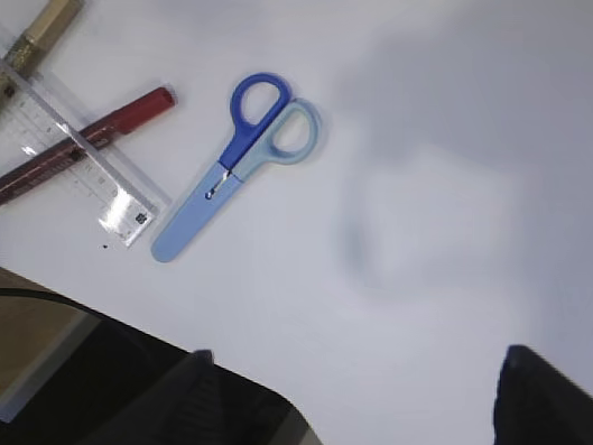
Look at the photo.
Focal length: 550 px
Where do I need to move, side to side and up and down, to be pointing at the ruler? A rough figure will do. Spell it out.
left: seven inches, up: zero inches
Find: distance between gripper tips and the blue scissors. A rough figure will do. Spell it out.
eight inches
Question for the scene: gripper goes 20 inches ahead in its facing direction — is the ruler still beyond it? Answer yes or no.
no
